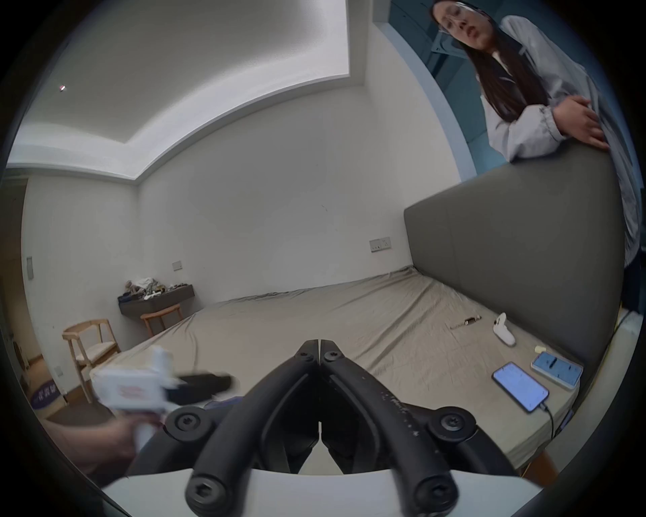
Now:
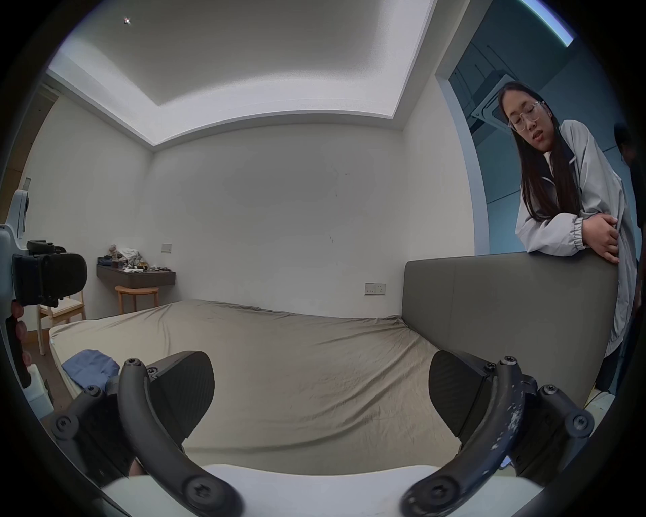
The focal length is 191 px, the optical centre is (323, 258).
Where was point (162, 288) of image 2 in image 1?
[183, 302]
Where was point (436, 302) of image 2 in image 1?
[438, 241]
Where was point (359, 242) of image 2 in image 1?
[352, 203]
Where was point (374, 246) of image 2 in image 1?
[368, 202]
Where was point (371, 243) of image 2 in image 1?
[364, 200]
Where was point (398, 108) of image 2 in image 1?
[352, 64]
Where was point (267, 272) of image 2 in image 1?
[273, 256]
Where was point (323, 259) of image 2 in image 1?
[322, 229]
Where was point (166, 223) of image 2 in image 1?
[169, 244]
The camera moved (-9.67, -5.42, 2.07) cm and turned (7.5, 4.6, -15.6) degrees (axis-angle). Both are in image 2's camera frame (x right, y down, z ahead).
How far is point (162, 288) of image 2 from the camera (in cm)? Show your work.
In image 1: (183, 302)
Lens distortion: too large to triangulate
Depth by eye ≈ 164.5 cm
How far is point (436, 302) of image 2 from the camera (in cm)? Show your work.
In image 1: (438, 241)
Lens distortion: too large to triangulate
Depth by eye ≈ 93.7 cm
